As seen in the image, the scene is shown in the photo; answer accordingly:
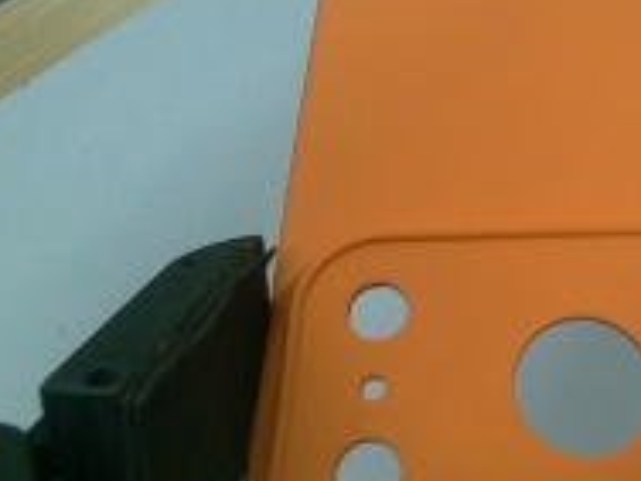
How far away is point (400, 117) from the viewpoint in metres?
0.112

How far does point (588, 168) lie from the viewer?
0.316 feet

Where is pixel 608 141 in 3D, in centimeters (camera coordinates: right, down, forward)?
(4.1, -1.4, 9.9)

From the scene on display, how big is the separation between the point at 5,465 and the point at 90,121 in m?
0.309

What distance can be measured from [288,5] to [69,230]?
15.5 cm

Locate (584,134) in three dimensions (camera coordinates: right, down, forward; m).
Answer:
(0.038, -0.015, 0.101)

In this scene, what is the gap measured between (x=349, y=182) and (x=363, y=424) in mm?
34

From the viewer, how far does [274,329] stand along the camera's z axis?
0.096 metres

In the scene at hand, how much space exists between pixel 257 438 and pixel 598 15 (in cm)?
8.6

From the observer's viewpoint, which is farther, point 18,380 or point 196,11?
point 196,11

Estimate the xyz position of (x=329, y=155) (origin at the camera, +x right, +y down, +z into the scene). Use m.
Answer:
(0.002, -0.012, 0.110)

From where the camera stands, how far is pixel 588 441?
9.19 inches

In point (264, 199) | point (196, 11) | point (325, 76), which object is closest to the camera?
point (325, 76)

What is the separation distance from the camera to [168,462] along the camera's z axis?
0.072 m

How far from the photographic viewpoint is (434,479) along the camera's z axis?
82mm

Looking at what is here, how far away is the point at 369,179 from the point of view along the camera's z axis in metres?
0.104

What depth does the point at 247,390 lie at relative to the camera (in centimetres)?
8.9

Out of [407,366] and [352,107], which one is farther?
[352,107]

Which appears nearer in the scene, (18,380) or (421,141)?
(421,141)

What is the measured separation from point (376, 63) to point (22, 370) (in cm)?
21.7

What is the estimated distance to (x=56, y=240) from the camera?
32.2 centimetres

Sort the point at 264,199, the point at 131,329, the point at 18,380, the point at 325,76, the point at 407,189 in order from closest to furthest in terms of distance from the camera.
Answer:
the point at 131,329, the point at 407,189, the point at 325,76, the point at 18,380, the point at 264,199
